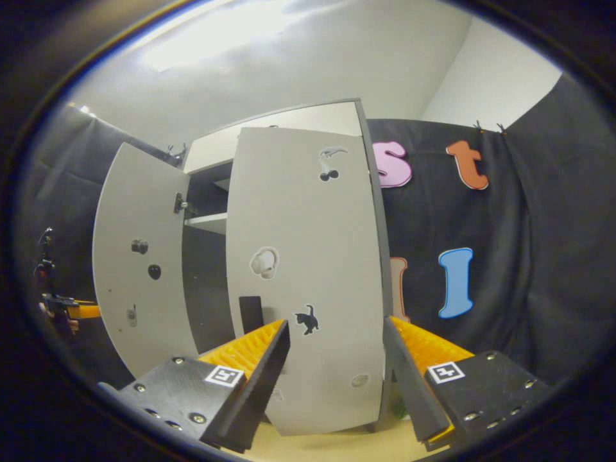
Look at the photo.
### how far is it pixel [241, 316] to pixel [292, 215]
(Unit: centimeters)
20.2 centimeters.

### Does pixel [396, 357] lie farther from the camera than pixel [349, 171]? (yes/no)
No.

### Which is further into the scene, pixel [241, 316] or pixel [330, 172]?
Pixel [330, 172].

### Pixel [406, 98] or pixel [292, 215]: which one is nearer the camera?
Pixel [292, 215].

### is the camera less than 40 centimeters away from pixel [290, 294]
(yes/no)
Yes.

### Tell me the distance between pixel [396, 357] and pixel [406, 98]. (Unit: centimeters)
264.7 centimeters.

